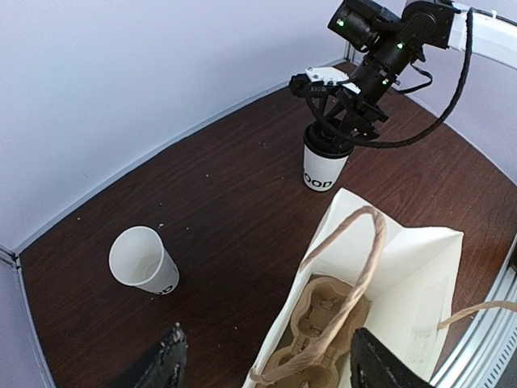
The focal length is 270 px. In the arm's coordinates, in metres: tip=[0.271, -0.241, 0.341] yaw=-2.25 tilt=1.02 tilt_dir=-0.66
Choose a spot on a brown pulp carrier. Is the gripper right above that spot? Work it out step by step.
Brown pulp carrier: at (320, 320)
Spot straight below the gripper: (274, 359)
Error right in the image: about 0.070 m
Error up in the image: about 0.059 m
Image right, in the arm's axes = (cos(yaw), sin(yaw)) = (cos(-2.25), sin(-2.25)) = (-0.628, -0.778)
Image up, in the arm's axes = (-sin(yaw), cos(yaw)) = (0.778, -0.628)
Move = error right * image right + error up * image up = 0.070 * (-0.628, -0.778) + 0.059 * (0.778, -0.628) = (0.002, -0.092) m
New position = tip + move = (0.271, -0.241) + (0.002, -0.092) = (0.273, -0.333) m
Distance to move = sqrt(0.002^2 + (-0.092)^2) = 0.092 m
Lined up (within 0.02 m)? 0.092 >= 0.02, so no
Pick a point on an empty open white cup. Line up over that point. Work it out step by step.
Empty open white cup: at (144, 260)
Spot straight below the gripper: (274, 359)
Error right in the image: about -0.210 m
Error up in the image: about 0.138 m
Image right, in the arm's axes = (cos(yaw), sin(yaw)) = (cos(-2.25), sin(-2.25)) = (-0.628, -0.778)
Image up, in the arm's axes = (-sin(yaw), cos(yaw)) = (0.778, -0.628)
Move = error right * image right + error up * image up = -0.210 * (-0.628, -0.778) + 0.138 * (0.778, -0.628) = (0.239, 0.077) m
New position = tip + move = (0.271, -0.241) + (0.239, 0.077) = (0.510, -0.164) m
Distance to move = sqrt(0.239^2 + 0.077^2) = 0.251 m
Lined up before moving (within 0.02 m)? 0.251 >= 0.02, so no
